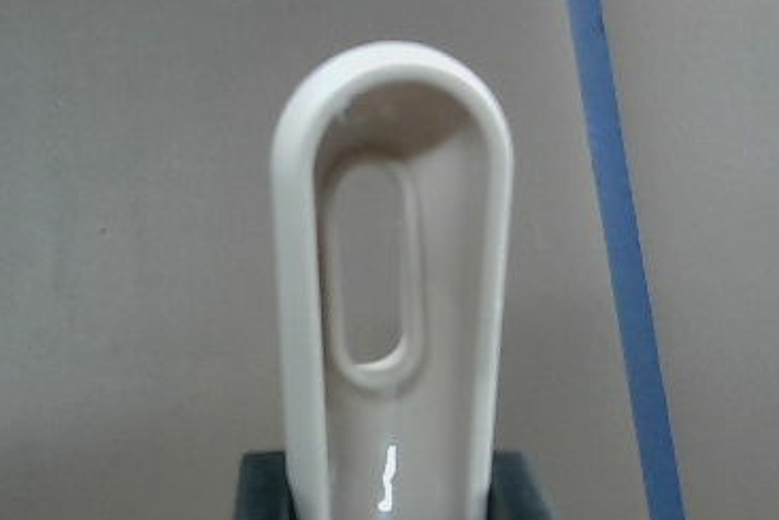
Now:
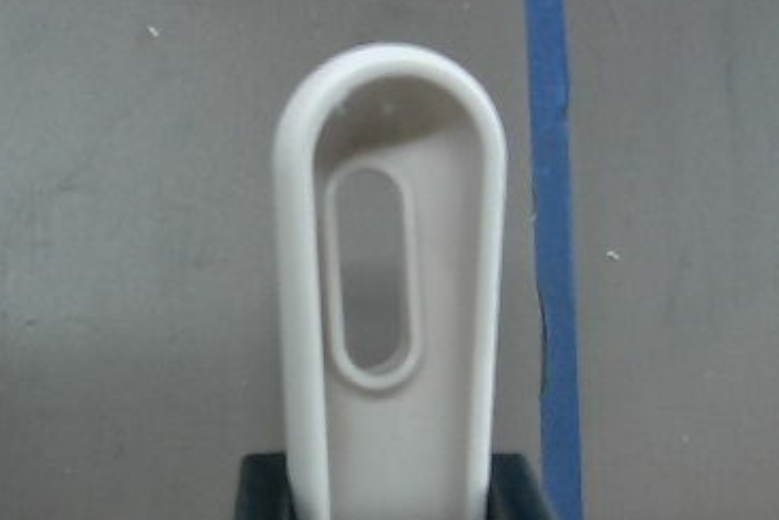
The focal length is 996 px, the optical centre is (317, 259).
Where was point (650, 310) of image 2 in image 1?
out of view
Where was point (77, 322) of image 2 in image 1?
out of view
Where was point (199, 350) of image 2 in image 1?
out of view
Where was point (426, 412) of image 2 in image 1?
moved
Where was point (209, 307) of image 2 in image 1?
out of view
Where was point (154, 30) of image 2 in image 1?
out of view
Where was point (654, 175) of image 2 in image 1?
out of view
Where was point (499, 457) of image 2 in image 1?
on the gripper
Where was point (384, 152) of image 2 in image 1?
moved
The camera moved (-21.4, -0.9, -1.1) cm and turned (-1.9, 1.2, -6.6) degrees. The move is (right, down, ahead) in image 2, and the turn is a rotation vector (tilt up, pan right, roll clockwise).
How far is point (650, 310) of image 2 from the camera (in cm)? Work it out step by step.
Match in image 1: out of view, so can't triangulate
Depth by eye ~ 24.4 cm
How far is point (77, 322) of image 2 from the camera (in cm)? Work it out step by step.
Match in image 1: out of view, so can't triangulate
Depth by eye ~ 22.1 cm
